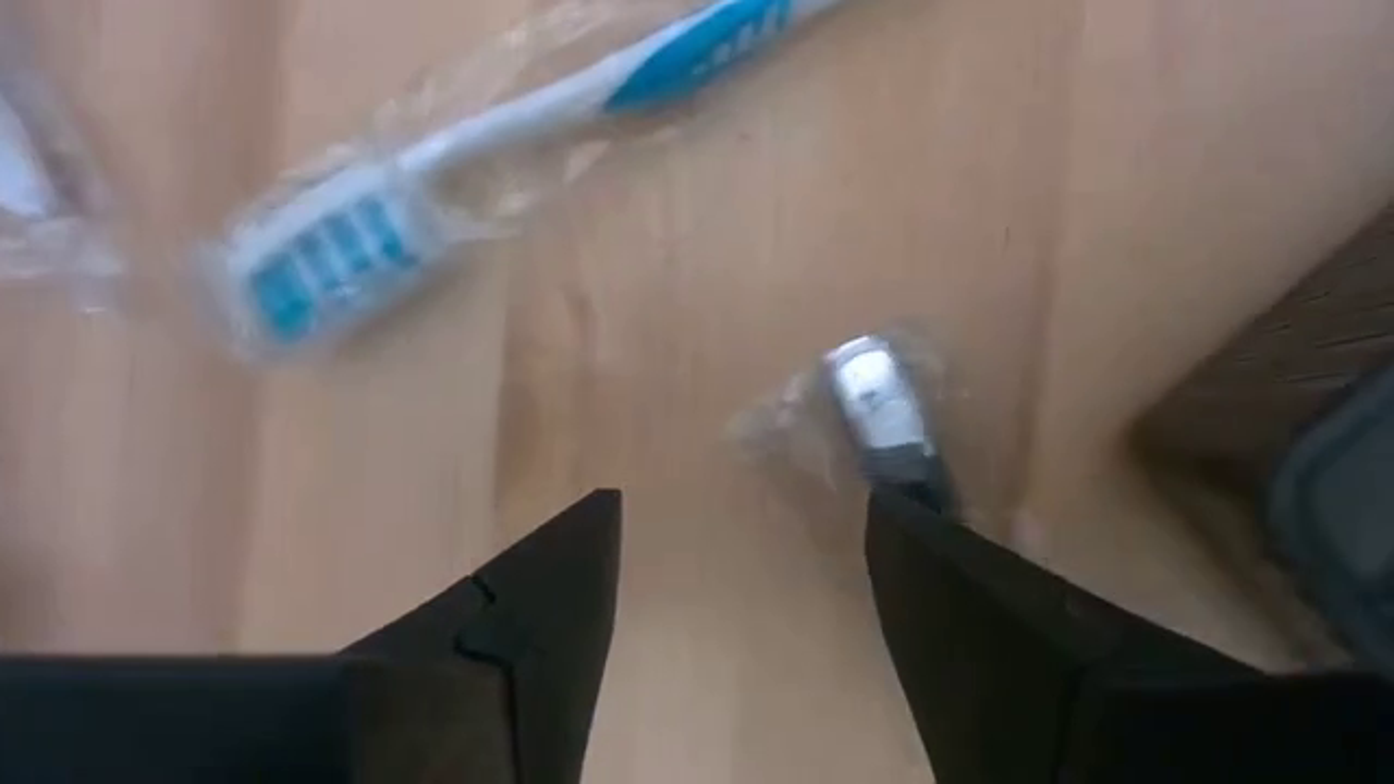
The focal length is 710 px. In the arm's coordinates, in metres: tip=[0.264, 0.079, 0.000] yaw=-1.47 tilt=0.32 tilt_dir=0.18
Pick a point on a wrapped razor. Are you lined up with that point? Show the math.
Wrapped razor: at (883, 414)
Going straight down, the gripper lands at: (753, 499)
Offset right in the image ≈ 0.023 m
Offset up in the image ≈ 0.015 m
Image right, in the arm's axes = (cos(yaw), sin(yaw)) = (cos(-1.47), sin(-1.47)) = (0.101, -0.995)
Image up, in the arm's axes = (-sin(yaw), cos(yaw)) = (0.995, 0.101)
Move = offset right × image right + offset up × image up = 0.023 × (0.101, -0.995) + 0.015 × (0.995, 0.101) = (0.017, -0.021) m
Goal = tip + move = (0.264, 0.079) + (0.017, -0.021) = (0.281, 0.058) m
Distance to move = √(0.017² + (-0.021)²) = 0.027 m
Lined up (within 0.02 m)? 0.027 ≥ 0.02, so no
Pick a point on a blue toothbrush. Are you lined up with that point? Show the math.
Blue toothbrush: at (347, 255)
Going straight down, the gripper lands at: (753, 499)
Offset right in the image ≈ -0.063 m
Offset up in the image ≈ 0.041 m
Image right, in the arm's axes = (cos(yaw), sin(yaw)) = (cos(-1.47), sin(-1.47)) = (0.101, -0.995)
Image up, in the arm's axes = (-sin(yaw), cos(yaw)) = (0.995, 0.101)
Move = offset right × image right + offset up × image up = -0.063 × (0.101, -0.995) + 0.041 × (0.995, 0.101) = (0.034, 0.067) m
Goal = tip + move = (0.264, 0.079) + (0.034, 0.067) = (0.298, 0.146) m
Distance to move = √(0.034² + 0.067²) = 0.075 m
Lined up (within 0.02 m)? 0.075 ≥ 0.02, so no
